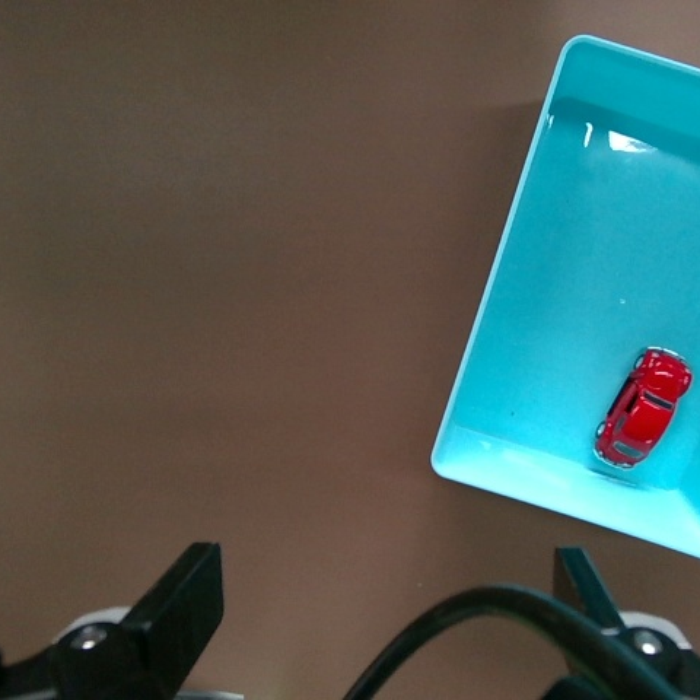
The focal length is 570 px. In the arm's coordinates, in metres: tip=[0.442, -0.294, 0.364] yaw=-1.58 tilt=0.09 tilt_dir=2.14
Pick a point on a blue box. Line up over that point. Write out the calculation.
Blue box: pixel (503, 298)
Going straight down, the gripper lands at: (442, 356)
Error right in the image: about 0.054 m
Error up in the image: about 0.050 m
Image right, in the arm's axes = (cos(yaw), sin(yaw)) = (cos(-1.58), sin(-1.58)) = (-0.009, -1.000)
Image up, in the arm's axes = (-sin(yaw), cos(yaw)) = (1.000, -0.009)
Move = error right * image right + error up * image up = 0.054 * (-0.009, -1.000) + 0.050 * (1.000, -0.009) = (0.050, -0.054) m
Target = tip + move = (0.442, -0.294) + (0.050, -0.054) = (0.492, -0.348) m
Length of the move = sqrt(0.050^2 + (-0.054)^2) = 0.074 m
Lined up to begin with (within 0.02 m)? 0.074 >= 0.02, so no
